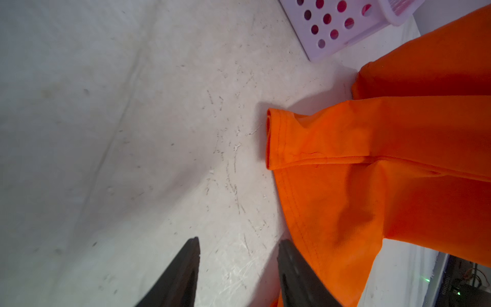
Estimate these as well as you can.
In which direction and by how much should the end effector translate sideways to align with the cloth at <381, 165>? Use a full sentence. To line the gripper up with the cloth at <381, 165>, it needs to move 15.0 cm right.
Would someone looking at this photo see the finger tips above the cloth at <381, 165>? No.
